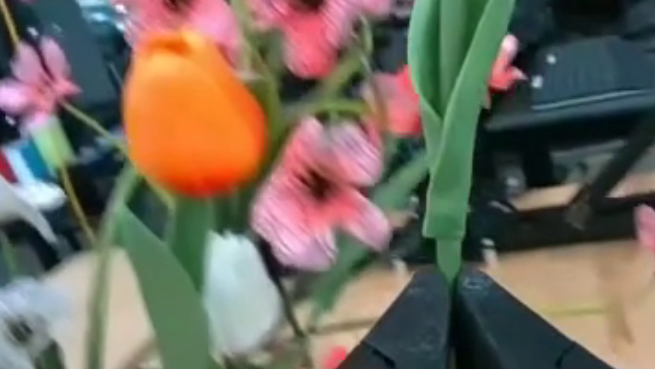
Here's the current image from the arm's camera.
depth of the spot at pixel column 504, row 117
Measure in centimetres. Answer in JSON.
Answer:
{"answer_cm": 92.3}
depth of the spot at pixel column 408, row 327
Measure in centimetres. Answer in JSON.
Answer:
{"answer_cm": 7.8}
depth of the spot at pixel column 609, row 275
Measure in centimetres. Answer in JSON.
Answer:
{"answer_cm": 55.5}
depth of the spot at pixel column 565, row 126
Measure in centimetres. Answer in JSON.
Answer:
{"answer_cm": 88.2}
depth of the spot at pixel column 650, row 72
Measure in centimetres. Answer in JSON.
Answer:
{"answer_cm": 90.1}
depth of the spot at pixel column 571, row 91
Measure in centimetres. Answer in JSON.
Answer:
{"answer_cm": 92.7}
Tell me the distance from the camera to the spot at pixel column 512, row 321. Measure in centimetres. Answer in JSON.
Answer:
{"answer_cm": 8.0}
